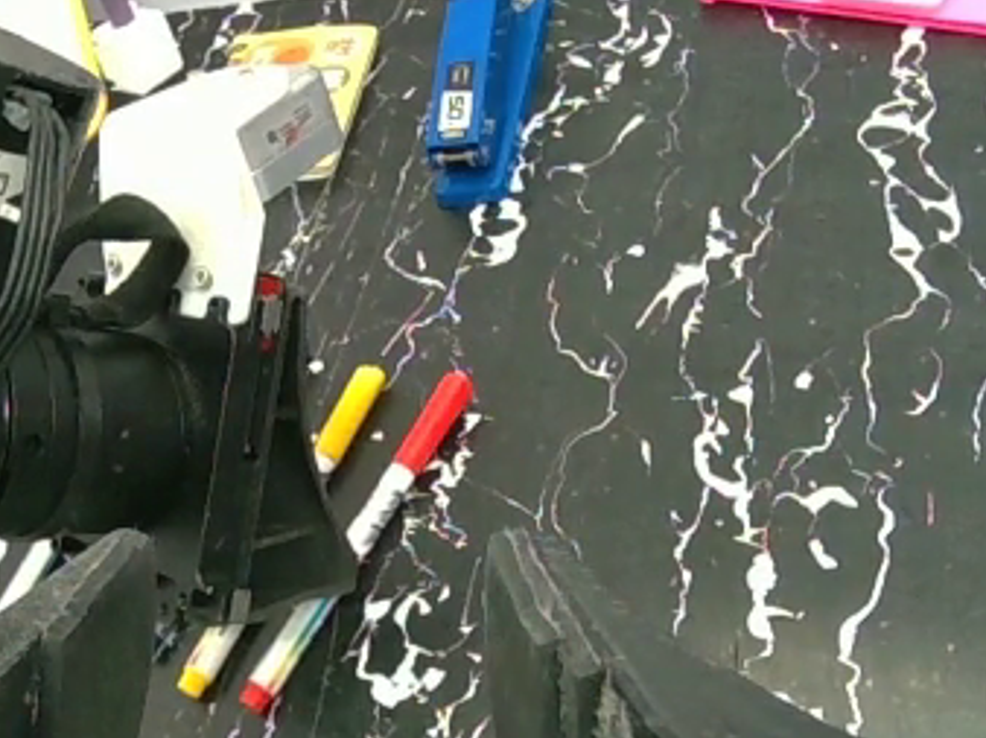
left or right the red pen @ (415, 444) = right
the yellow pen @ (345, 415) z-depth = 43.8 cm
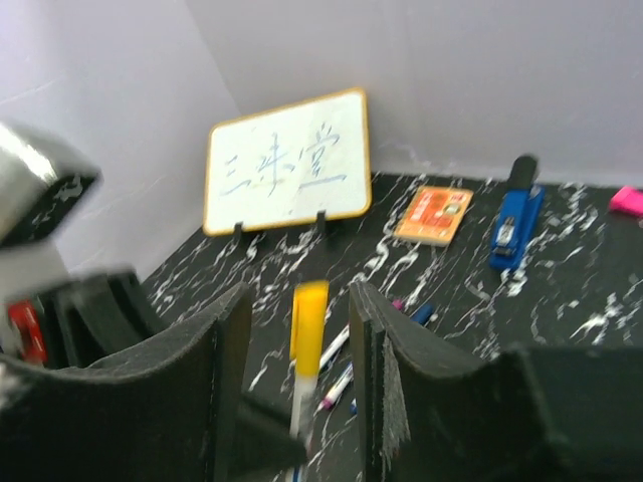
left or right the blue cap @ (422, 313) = right
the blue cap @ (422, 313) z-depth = 43.1 cm
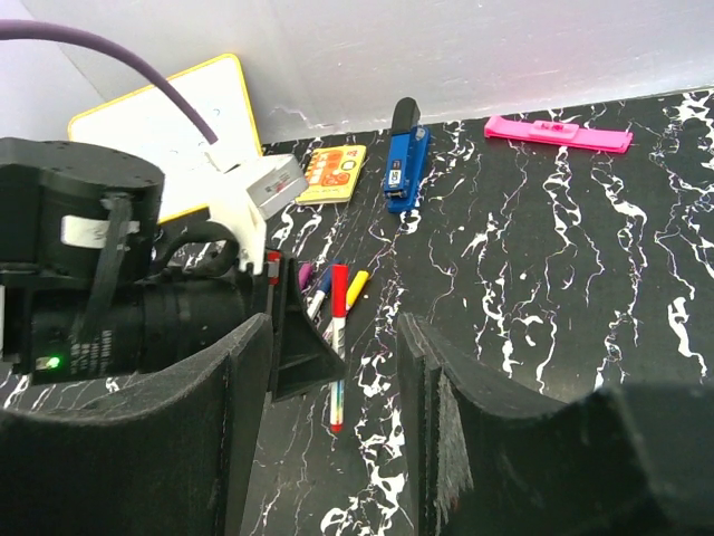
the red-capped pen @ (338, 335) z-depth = 34.1 cm
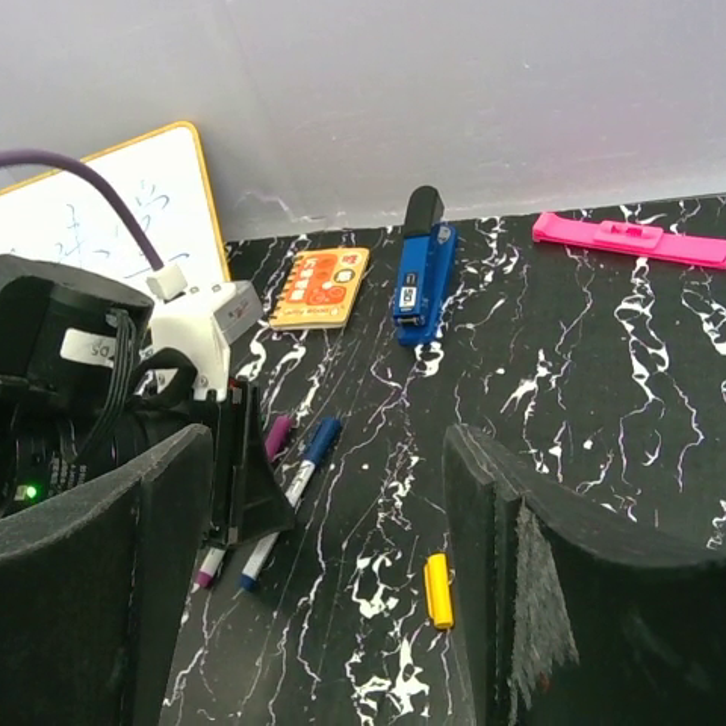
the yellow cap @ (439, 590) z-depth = 35.1 cm
